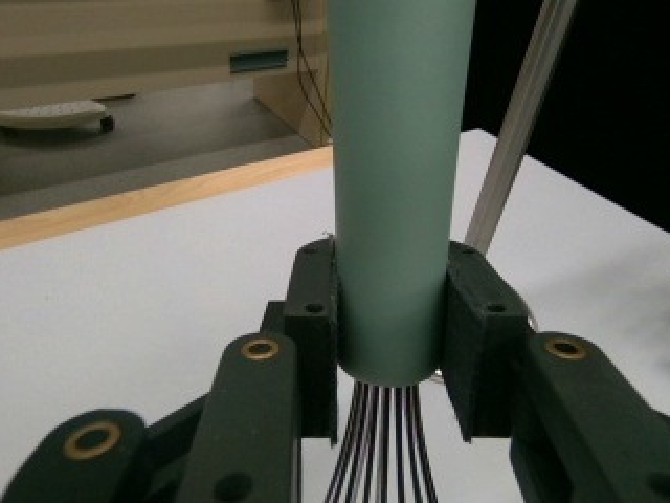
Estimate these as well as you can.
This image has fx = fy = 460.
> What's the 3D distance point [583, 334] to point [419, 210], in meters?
roughly 0.376 meters
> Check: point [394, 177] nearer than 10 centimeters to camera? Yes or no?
yes
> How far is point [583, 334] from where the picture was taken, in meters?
roughly 0.387 meters
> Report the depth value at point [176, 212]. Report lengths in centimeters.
roughly 46.5 centimeters
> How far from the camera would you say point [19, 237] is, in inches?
roughly 17.4 inches
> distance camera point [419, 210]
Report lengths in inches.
roughly 3.0 inches
